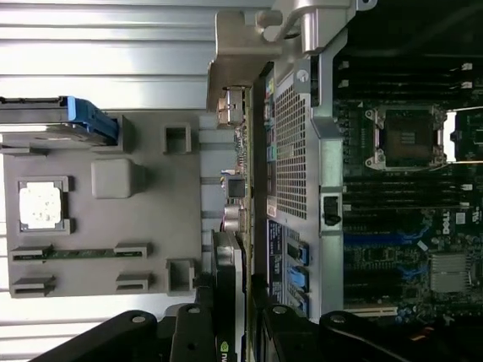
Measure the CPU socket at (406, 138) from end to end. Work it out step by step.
Physical size ≈ 8.1 cm
Edge pixels: (373, 138), (442, 138)
Apparent size = 442 − 373 = 69 px
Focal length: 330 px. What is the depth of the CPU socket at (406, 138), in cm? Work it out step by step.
Depth = focal length × physical size / apparent size = 330 × 8.1 / 69 = 38.7 cm
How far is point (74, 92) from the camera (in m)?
0.378
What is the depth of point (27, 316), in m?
0.382
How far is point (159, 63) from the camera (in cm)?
38.2
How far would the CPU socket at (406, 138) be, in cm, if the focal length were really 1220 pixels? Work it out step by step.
Depth = focal length × physical size / apparent size = 1220 × 8.1 / 69 = 143.2 cm
